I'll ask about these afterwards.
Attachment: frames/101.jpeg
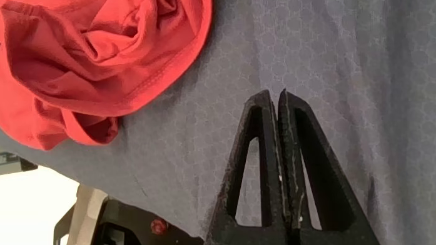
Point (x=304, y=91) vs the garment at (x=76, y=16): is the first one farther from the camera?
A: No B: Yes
A
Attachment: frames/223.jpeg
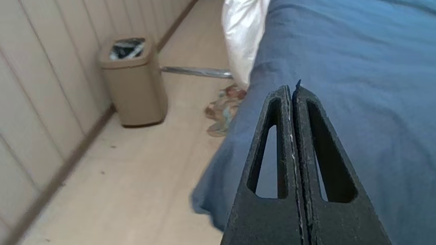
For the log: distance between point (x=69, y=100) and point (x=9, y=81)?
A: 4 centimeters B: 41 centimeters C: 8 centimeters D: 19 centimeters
D
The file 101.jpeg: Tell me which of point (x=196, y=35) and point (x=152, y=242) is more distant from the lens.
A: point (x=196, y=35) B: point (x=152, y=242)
B
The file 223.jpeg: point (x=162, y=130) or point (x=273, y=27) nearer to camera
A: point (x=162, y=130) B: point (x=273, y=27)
B
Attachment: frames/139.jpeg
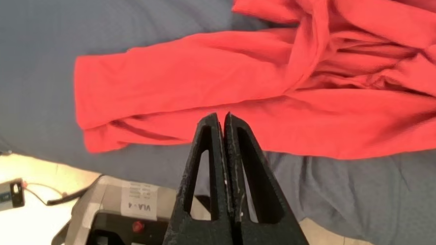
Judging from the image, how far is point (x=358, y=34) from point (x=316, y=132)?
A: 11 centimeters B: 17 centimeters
A
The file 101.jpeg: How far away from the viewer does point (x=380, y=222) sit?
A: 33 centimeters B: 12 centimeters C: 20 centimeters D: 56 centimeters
C
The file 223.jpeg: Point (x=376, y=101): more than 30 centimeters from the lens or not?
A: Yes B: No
A
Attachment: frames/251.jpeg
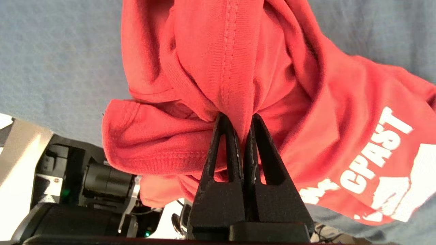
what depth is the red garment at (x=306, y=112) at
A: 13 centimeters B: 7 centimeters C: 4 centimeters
A
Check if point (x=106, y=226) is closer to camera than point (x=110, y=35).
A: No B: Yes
A
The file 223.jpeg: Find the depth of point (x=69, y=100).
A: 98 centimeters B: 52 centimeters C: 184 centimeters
A
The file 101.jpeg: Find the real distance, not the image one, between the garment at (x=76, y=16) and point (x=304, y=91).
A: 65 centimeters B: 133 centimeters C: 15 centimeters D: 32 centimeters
C
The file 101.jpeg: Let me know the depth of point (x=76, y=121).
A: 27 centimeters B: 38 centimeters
A
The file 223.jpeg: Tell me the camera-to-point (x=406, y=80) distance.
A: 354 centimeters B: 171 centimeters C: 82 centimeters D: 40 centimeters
D
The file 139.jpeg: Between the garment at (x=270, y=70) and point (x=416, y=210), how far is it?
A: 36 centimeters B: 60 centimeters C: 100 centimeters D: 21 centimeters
D
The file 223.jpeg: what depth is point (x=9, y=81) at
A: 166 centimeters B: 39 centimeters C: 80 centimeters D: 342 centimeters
C
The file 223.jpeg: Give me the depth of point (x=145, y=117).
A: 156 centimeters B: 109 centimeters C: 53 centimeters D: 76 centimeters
B
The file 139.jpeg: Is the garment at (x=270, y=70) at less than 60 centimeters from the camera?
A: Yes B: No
A
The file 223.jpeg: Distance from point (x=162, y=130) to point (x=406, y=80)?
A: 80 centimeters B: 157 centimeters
A
